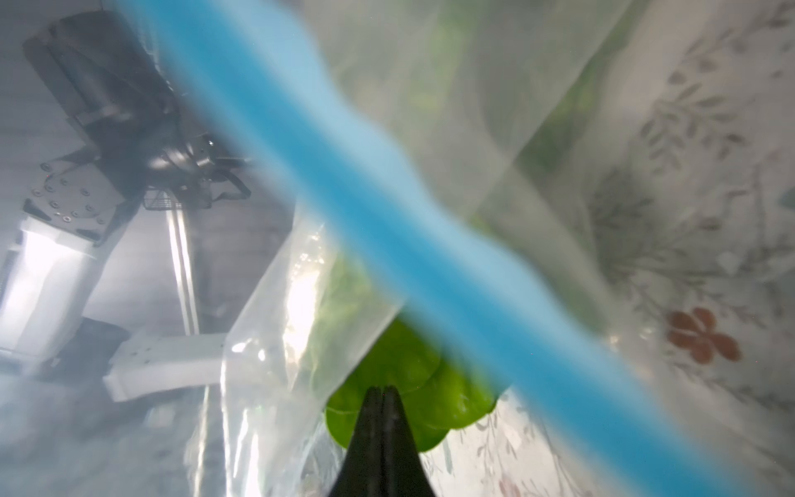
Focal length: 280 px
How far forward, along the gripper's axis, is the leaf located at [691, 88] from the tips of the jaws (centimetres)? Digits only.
2.3
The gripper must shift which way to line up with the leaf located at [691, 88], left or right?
right
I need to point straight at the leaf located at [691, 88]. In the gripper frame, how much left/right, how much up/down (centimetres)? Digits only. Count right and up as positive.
8.2, 8.9
